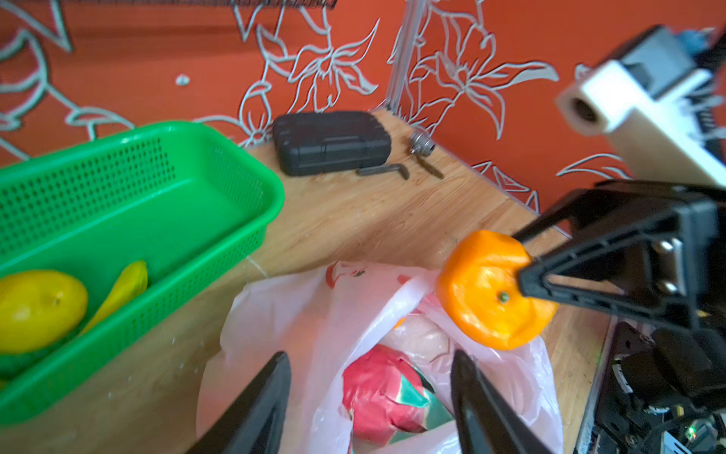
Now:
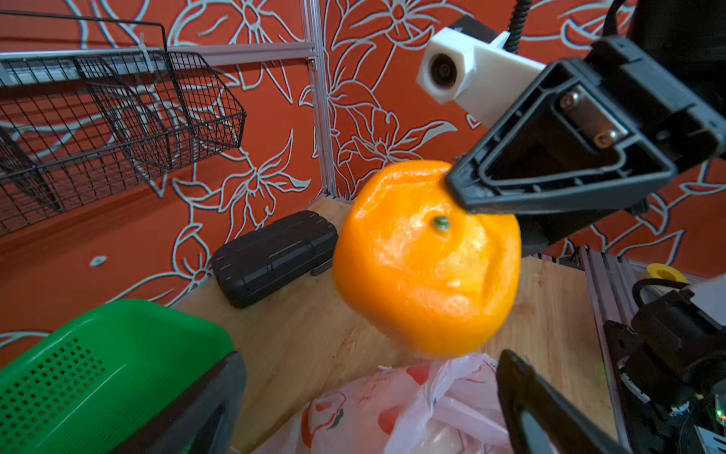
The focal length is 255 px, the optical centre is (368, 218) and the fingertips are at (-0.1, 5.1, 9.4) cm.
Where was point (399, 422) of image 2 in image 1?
[408, 284]
